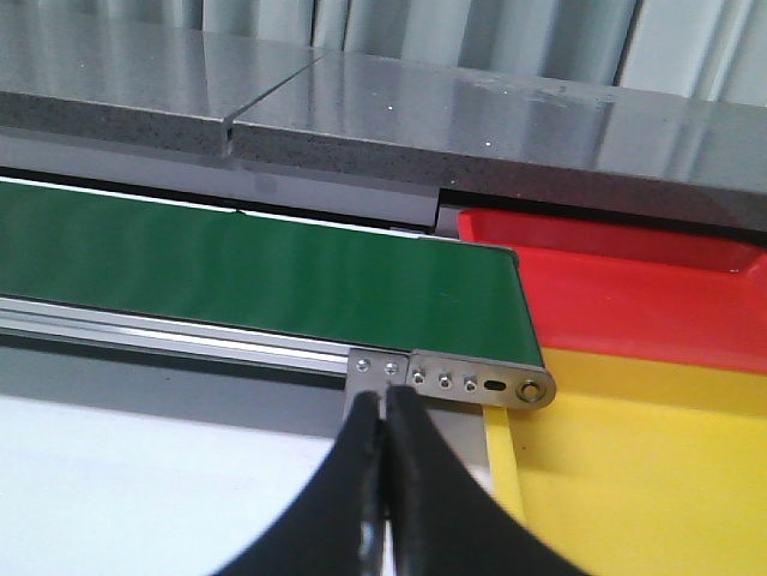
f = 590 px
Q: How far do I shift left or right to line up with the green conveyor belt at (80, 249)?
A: left 19.8 cm
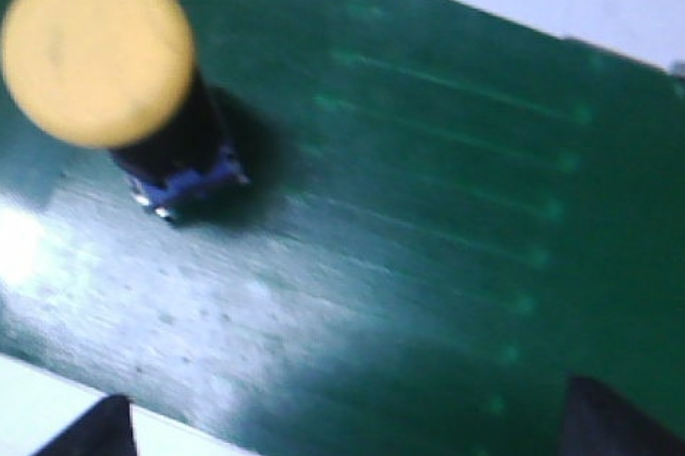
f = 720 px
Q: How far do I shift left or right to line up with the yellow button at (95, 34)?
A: left 4.9 cm
